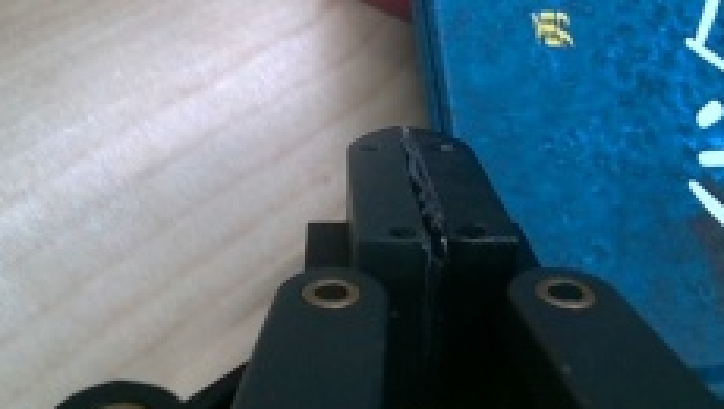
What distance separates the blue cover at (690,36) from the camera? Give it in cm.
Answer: I'd estimate 12 centimetres.
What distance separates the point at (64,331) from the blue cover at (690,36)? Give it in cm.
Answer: 11 centimetres
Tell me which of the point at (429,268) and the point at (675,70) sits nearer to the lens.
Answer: the point at (429,268)
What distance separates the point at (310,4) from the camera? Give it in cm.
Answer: 13 centimetres.
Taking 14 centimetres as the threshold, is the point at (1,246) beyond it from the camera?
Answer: No
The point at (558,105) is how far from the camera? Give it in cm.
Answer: The depth is 10 centimetres.
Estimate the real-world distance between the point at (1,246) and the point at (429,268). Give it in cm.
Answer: Around 7 centimetres, point to point.
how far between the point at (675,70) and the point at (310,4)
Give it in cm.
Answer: Around 7 centimetres.
